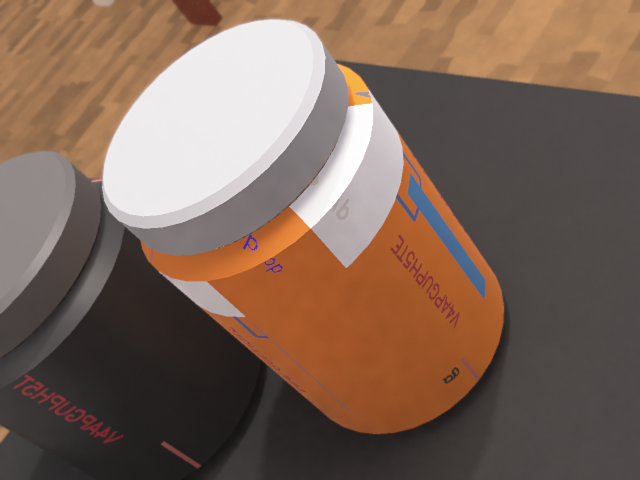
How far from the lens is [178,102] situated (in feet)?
0.69

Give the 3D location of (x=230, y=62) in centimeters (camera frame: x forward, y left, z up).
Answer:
(21.0, 2.2, 4.4)

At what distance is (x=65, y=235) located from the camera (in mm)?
233

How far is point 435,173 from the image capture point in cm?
31.4

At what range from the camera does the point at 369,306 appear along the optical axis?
0.21m

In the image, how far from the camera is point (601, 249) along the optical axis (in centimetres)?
25.7

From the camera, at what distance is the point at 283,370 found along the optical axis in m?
0.23

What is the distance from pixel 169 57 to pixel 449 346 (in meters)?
2.50

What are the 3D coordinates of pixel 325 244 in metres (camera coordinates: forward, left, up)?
(0.192, -0.001, -0.001)

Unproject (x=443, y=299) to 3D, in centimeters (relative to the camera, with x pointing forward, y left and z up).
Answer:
(22.4, -3.3, -1.6)

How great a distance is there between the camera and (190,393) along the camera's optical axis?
0.27 metres

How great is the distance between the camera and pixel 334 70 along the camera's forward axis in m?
0.20

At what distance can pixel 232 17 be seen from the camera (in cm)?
253.9

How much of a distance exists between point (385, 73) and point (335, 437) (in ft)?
0.56

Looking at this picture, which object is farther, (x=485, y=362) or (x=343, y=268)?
(x=485, y=362)

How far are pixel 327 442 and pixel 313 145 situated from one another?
4.72 inches

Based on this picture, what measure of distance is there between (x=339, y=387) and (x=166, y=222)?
7.5cm

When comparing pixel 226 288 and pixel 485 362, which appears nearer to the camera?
pixel 226 288

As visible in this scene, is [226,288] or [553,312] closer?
[226,288]

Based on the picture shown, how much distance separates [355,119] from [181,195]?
45 millimetres

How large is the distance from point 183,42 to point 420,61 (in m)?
0.97
